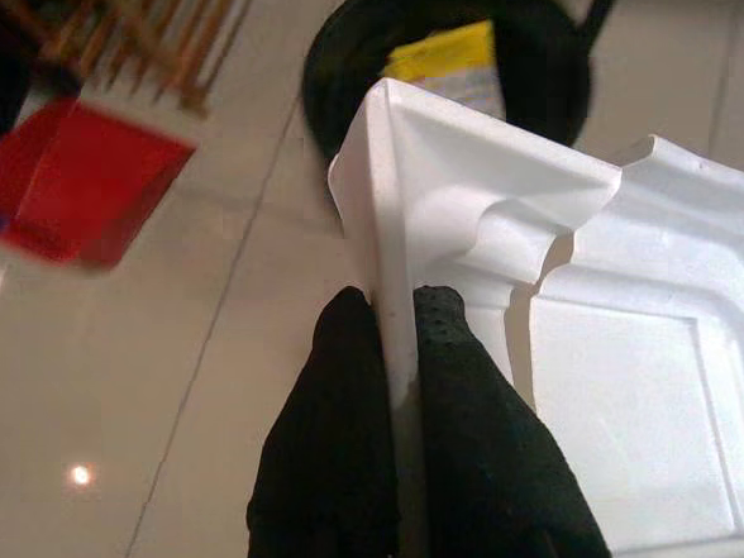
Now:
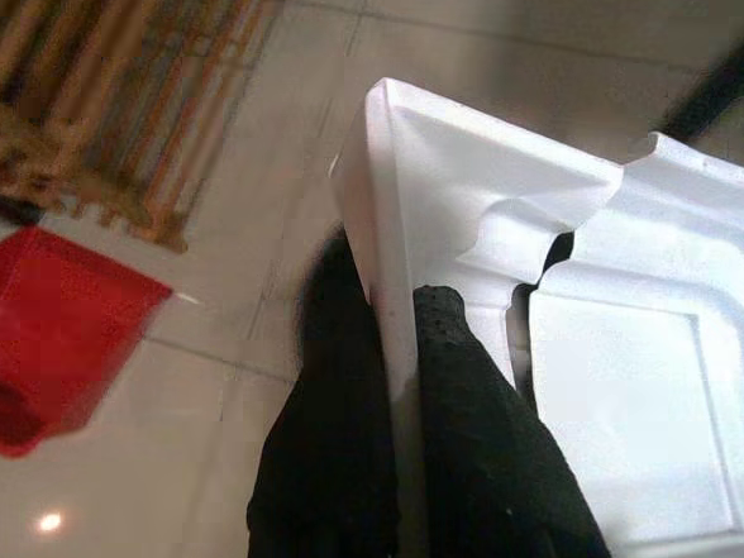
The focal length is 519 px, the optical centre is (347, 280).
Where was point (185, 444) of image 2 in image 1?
[207, 284]
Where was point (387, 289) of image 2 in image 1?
moved
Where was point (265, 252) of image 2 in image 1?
[281, 114]
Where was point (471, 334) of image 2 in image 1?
on the gripper
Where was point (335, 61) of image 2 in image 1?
out of view
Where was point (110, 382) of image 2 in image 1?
[139, 232]
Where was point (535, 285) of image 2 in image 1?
moved
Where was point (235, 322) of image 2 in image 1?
[254, 175]
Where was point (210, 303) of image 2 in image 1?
[230, 160]
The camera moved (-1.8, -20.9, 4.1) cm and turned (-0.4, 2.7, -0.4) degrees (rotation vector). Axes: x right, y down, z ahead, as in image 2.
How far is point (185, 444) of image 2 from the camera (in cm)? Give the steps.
Same point in image 1: (207, 284)
Lens distortion: small
Corrected for the turn = (207, 284) rotated by (0.4, -2.7, 0.4) degrees = (180, 279)
Parallax in y = 279 − 444 = -165 px
Pixels from centre = 279 − 280 = -1 px
Depth = (focal length × move down − pixels from centre × move ahead) / parallax = (519 × (-20.9) − (-1) × 4.1) / (-165) = (-10847.1 − (-4.1)) / (-165) = -10843 / (-165) = 65.7 cm
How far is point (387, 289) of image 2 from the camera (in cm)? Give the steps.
Same point in image 1: it moved, so can't triangulate
Depth by eye ≈ 7.2 cm
